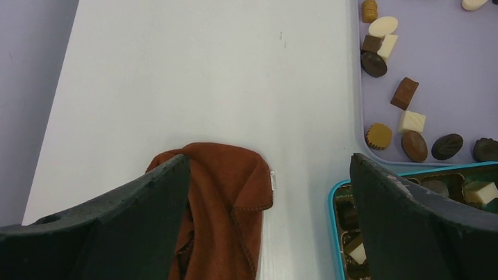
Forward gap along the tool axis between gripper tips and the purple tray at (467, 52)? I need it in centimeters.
23.1
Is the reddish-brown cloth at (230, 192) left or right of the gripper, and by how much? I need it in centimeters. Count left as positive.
+4.7
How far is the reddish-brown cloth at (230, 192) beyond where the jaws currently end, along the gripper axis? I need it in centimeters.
7.9
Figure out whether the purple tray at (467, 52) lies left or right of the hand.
right
